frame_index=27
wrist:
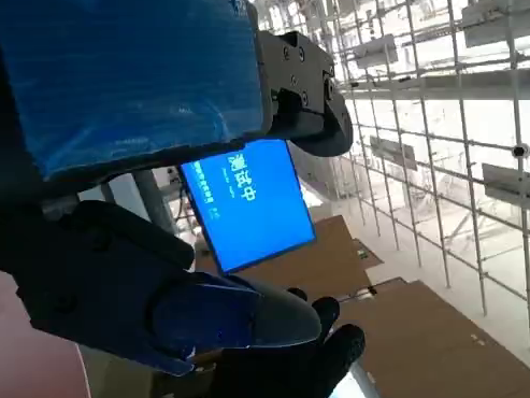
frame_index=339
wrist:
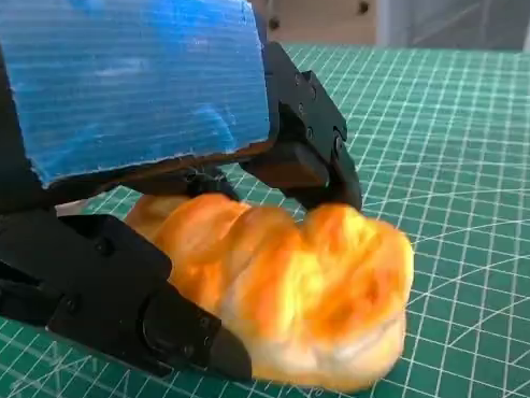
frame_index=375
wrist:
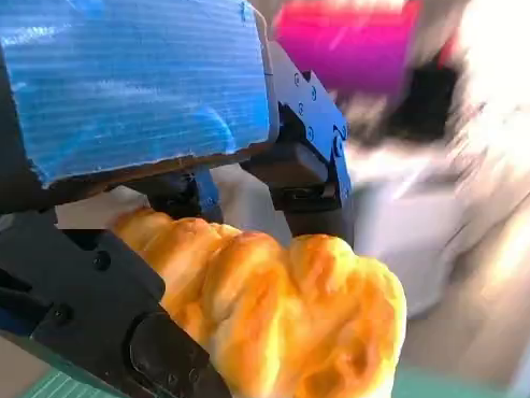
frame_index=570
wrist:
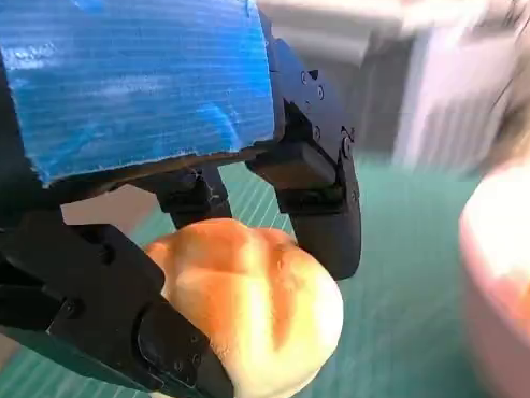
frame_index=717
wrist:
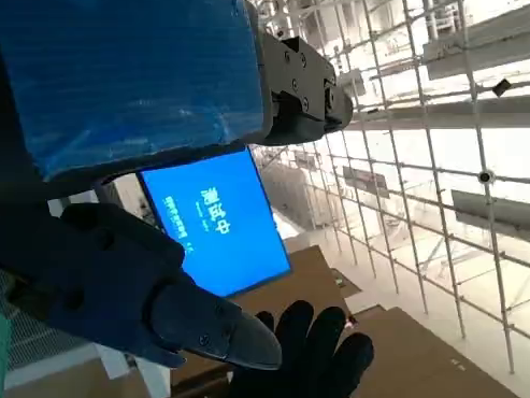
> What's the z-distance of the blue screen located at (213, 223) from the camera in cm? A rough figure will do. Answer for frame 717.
approx. 143 cm
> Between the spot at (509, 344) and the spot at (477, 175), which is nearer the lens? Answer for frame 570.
the spot at (509, 344)
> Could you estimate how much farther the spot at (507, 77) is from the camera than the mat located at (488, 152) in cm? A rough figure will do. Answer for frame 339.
approx. 5 cm
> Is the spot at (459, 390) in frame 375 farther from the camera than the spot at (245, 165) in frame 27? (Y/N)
N
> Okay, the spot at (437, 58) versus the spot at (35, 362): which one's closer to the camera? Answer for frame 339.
the spot at (35, 362)
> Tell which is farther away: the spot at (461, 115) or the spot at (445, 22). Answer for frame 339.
the spot at (445, 22)
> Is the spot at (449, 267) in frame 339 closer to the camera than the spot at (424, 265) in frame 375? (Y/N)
Y
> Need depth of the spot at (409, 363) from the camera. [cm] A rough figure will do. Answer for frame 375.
approx. 126 cm
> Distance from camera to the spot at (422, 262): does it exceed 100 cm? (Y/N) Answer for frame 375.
Y
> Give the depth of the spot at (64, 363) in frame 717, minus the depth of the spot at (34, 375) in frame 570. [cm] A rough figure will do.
129 cm
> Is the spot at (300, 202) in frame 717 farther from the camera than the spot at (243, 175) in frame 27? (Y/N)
Y
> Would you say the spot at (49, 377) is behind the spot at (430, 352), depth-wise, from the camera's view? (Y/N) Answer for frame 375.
N
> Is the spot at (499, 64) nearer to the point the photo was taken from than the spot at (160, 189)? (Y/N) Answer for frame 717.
N
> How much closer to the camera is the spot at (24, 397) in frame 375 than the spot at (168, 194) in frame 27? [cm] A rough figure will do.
118 cm
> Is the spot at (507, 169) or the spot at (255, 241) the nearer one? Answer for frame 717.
the spot at (255, 241)
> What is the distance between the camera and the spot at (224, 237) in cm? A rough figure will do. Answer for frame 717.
approx. 144 cm
